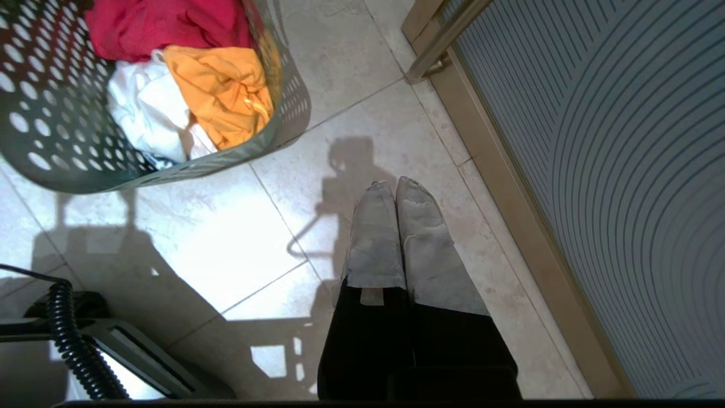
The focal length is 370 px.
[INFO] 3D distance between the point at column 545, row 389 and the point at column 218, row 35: 80.8 cm
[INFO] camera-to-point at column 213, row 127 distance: 50.1 cm
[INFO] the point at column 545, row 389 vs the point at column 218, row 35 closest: The point at column 218, row 35
